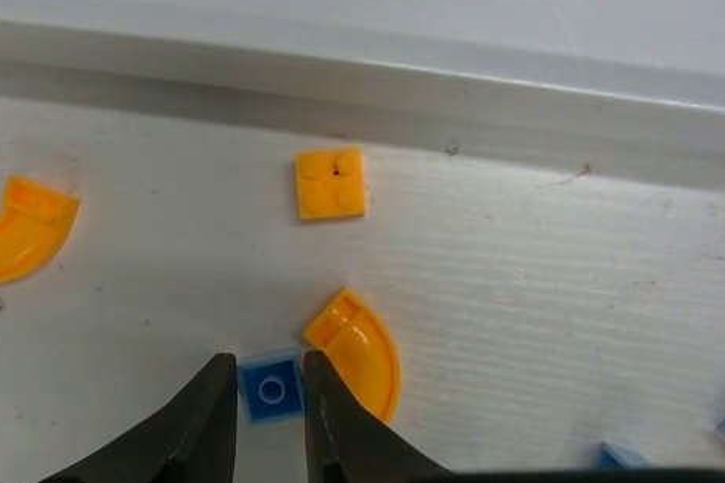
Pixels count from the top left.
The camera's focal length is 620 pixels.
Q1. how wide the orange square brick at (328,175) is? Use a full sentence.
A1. Edge to edge, the orange square brick at (328,175) spans 1.6 centimetres.

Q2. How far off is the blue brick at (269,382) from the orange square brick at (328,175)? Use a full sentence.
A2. The blue brick at (269,382) lies at a distance from the orange square brick at (328,175) of about 5.2 centimetres.

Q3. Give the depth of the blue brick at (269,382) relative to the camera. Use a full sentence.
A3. Seen from the camera, the blue brick at (269,382) lies at a depth of 15.2 centimetres.

